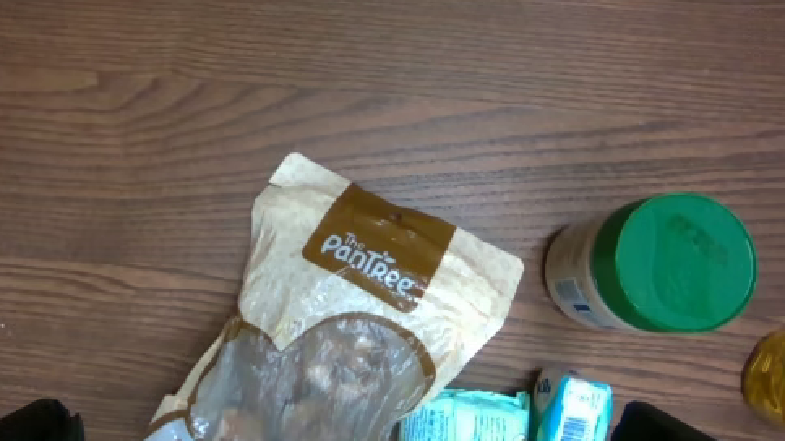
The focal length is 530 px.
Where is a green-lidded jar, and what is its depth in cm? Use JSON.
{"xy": [649, 268], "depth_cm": 24.1}
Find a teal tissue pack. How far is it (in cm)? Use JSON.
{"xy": [571, 399], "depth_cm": 26.8}
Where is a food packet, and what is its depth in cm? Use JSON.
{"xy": [466, 432], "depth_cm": 28.8}
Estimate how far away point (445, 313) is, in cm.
28.5
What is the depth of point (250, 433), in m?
0.285
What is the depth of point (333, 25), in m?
0.344
